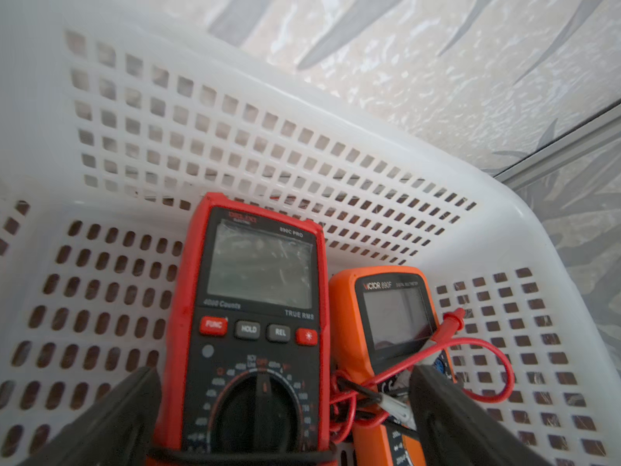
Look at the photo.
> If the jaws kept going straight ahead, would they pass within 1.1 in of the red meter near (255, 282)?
Yes
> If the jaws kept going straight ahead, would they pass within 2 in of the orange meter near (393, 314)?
No
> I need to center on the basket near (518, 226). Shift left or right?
Right
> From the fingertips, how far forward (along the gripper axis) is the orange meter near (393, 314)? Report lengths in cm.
7 cm
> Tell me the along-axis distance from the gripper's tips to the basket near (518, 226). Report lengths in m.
0.11 m
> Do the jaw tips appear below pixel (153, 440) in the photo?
No
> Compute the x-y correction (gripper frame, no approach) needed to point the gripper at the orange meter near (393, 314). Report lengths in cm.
Right: 7 cm, then down: 3 cm
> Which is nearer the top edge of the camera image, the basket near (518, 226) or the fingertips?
The basket near (518, 226)
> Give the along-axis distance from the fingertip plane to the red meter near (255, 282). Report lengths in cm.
5 cm
